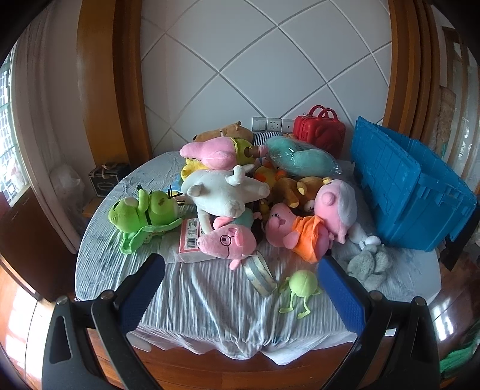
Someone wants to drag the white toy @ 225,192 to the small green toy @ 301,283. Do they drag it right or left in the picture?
right
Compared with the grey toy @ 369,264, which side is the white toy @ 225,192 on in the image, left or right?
left
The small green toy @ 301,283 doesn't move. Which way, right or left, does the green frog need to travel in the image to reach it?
right
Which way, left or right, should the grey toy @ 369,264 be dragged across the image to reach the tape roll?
left
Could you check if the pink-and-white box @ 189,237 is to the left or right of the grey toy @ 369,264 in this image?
left
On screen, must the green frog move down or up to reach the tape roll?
down
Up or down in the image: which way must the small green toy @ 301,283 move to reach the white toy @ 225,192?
up
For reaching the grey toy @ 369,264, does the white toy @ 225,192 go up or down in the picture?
down
